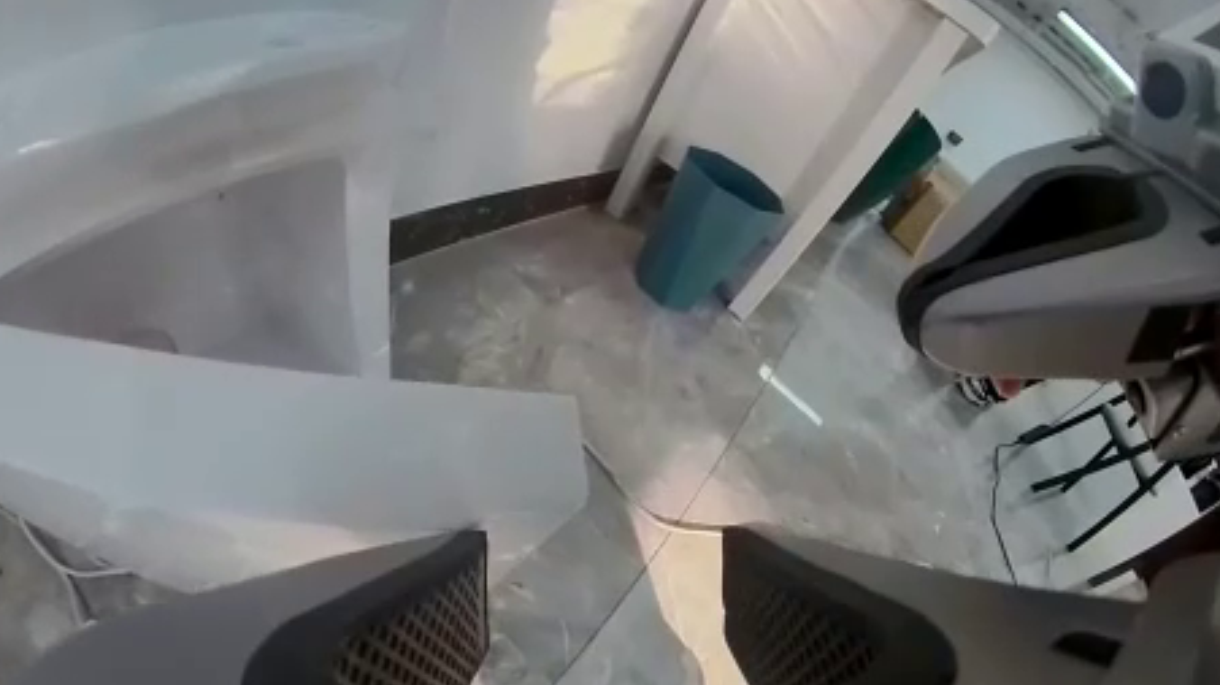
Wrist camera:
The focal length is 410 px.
Planning a pinch grasp on the teal bin: how wide is it?

Roughly 0.189 m.

